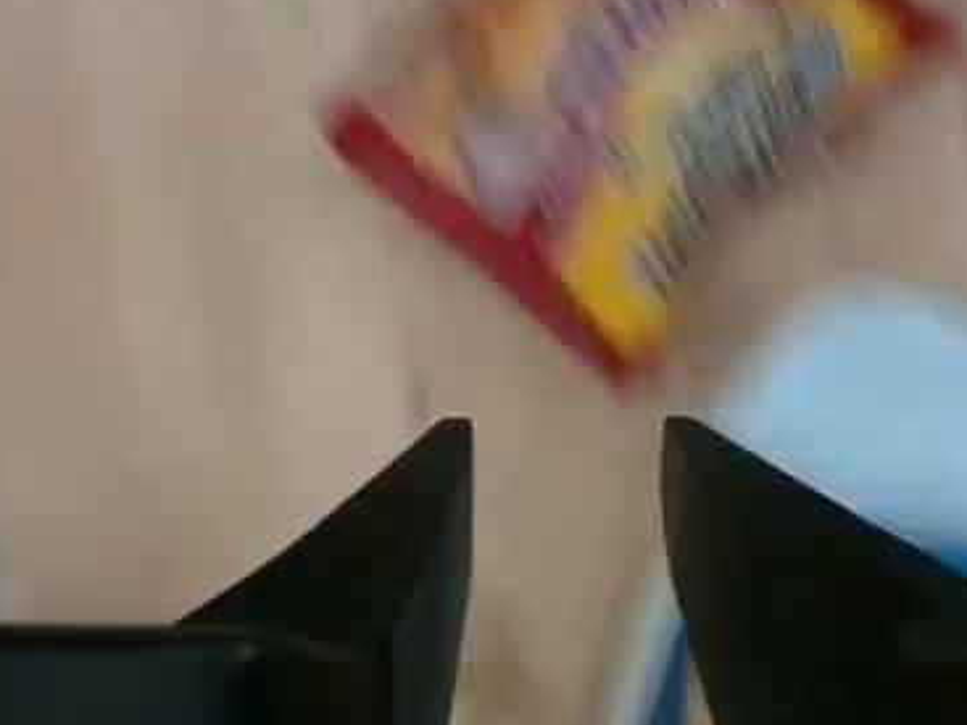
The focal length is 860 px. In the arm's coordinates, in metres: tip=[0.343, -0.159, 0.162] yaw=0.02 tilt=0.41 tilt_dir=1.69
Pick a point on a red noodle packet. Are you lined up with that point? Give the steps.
Red noodle packet: at (649, 69)
Spot straight below the gripper: (540, 390)
Offset right in the picture ≈ 0.030 m
Offset up in the picture ≈ 0.092 m
Picture right, in the arm's axes = (cos(yaw), sin(yaw)) = (cos(0.02), sin(0.02)) = (1.000, 0.020)
Picture up, in the arm's axes = (-sin(yaw), cos(yaw)) = (-0.020, 1.000)
Move = offset right · picture right + offset up · picture up = 0.030 · (1.000, 0.020) + 0.092 · (-0.020, 1.000) = (0.028, 0.093) m
Target = tip + move = (0.343, -0.159) + (0.028, 0.093) = (0.371, -0.066) m
Distance to move = √(0.028² + 0.093²) = 0.097 m
Lined up (within 0.02 m)? 0.097 ≥ 0.02, so no
